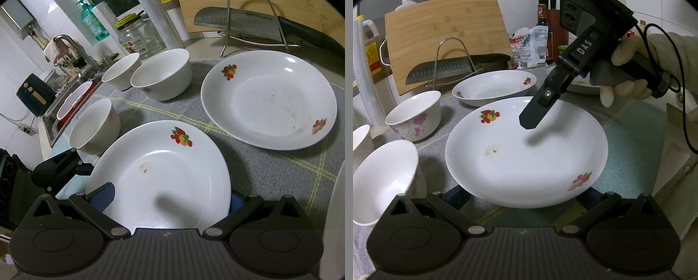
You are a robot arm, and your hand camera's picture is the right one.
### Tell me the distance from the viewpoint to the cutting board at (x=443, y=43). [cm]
32.5 centimeters.

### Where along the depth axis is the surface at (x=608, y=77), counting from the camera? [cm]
15.9 centimeters.

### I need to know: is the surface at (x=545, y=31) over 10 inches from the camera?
Yes.

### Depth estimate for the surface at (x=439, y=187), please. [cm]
16.3 centimeters.

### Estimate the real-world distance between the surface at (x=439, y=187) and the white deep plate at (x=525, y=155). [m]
0.110 meters.

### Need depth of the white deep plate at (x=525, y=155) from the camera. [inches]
7.4 inches.

